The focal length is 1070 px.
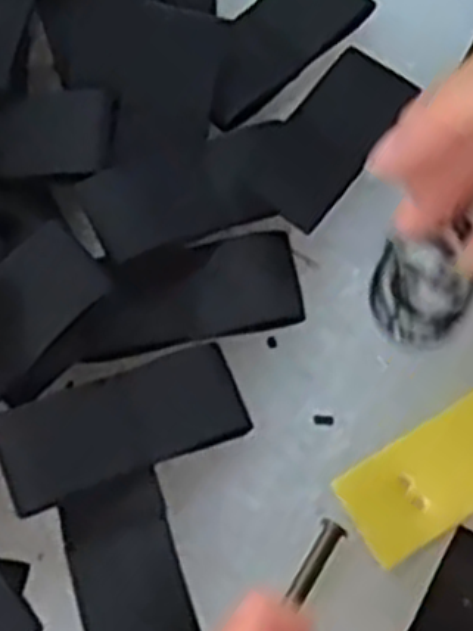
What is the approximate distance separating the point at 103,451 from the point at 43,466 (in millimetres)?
14

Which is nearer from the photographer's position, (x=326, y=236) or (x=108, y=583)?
(x=108, y=583)

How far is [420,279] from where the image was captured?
26.8 centimetres

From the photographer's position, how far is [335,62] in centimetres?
30.7

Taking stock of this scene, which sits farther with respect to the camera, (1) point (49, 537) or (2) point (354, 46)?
(2) point (354, 46)

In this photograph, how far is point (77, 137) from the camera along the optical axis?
28.9 centimetres

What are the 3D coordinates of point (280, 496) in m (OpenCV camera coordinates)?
(0.011, 0.045, 0.273)

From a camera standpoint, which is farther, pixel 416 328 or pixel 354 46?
pixel 354 46

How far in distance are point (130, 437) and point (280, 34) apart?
0.12 meters

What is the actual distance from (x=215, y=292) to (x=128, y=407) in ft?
0.12

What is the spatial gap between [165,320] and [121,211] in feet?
0.10

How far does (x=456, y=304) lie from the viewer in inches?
10.47

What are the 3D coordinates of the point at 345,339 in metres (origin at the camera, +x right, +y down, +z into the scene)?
(0.029, 0.006, 0.286)

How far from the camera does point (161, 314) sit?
0.916 ft

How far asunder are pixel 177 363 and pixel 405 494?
6.7cm

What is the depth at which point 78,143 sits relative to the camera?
0.29 m

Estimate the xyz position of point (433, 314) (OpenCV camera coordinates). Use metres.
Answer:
(0.050, 0.000, 0.268)

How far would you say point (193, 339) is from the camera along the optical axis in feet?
0.92

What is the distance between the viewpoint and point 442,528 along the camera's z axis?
0.879 feet

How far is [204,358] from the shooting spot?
0.925 ft
